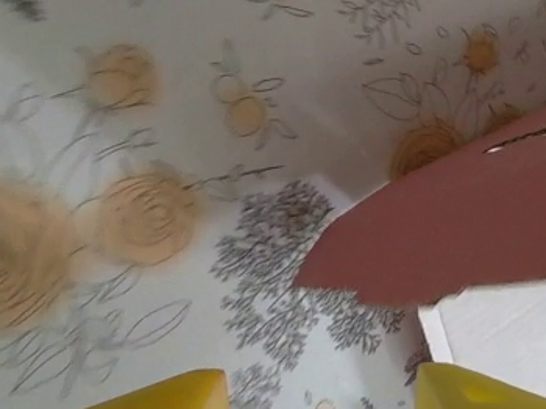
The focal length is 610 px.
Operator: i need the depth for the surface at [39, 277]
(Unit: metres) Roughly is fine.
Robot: 0.16m.
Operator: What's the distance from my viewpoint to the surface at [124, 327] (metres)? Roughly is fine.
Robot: 0.18m.
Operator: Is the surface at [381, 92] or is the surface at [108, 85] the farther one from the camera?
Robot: The surface at [381, 92].
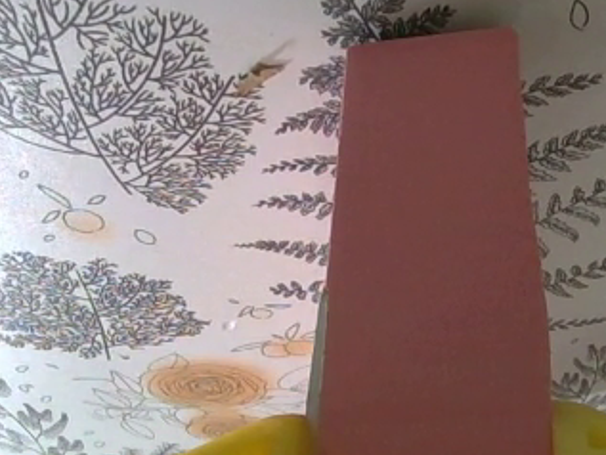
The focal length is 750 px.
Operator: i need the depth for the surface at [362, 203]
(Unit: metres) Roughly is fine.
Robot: 0.10m.
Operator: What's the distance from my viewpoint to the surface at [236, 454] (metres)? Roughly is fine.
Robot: 0.08m.
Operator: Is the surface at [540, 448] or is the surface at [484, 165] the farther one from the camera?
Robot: The surface at [484, 165].
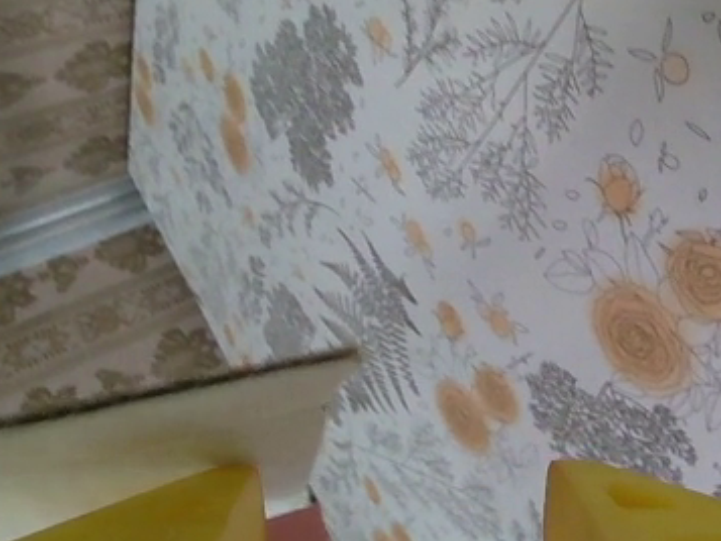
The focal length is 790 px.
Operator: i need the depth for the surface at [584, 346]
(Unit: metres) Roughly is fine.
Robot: 0.30m.
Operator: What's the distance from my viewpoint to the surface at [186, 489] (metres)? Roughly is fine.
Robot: 0.09m.
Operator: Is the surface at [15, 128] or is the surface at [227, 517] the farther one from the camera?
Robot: The surface at [15, 128].
